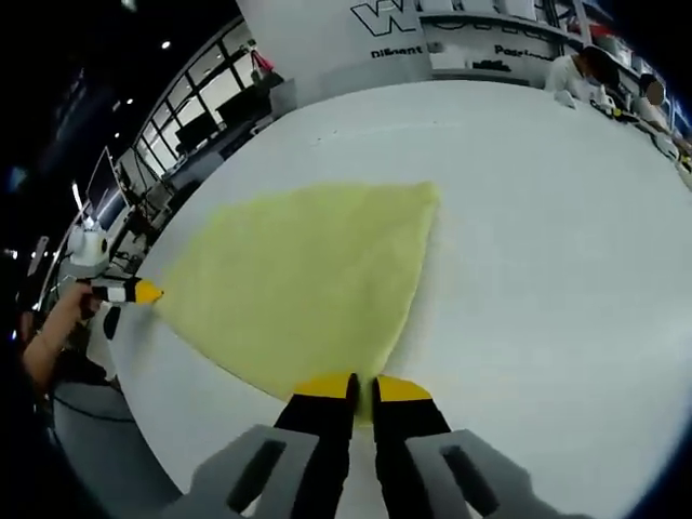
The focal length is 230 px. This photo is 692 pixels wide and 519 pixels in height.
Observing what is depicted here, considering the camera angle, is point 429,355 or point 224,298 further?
point 224,298

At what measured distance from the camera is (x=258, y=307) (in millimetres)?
171

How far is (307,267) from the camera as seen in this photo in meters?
0.180

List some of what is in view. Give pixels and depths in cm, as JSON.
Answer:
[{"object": "white table", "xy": [541, 216], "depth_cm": 15.1}]

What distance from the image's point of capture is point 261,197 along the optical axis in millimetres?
316

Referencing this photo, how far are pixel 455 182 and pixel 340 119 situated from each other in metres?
0.418

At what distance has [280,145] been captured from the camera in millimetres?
484

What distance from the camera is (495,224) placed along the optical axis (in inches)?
6.39

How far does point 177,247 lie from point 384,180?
40.4cm

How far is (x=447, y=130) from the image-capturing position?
0.292 metres

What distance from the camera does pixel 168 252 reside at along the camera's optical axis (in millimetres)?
356

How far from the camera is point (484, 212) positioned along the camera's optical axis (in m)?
0.173

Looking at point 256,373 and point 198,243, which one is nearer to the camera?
point 256,373

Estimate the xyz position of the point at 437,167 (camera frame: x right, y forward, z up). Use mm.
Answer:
(90, 232, 119)

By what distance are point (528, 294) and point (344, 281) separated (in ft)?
0.424

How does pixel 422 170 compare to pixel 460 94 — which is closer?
pixel 422 170

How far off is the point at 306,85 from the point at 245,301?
2.237 m

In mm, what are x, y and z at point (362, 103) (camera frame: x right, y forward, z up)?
(12, 548, 501)
